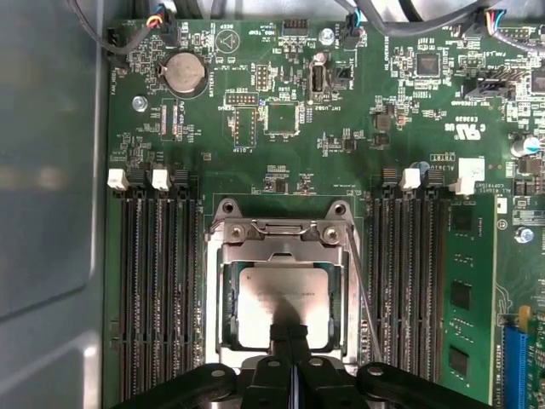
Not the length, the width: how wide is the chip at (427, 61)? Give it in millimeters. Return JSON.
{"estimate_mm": 11}
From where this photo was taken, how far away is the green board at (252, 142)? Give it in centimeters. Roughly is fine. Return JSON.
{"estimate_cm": 17}
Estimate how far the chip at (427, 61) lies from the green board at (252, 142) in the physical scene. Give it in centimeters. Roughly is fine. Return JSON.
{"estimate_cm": 10}
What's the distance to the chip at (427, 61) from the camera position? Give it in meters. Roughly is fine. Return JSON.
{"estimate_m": 0.17}
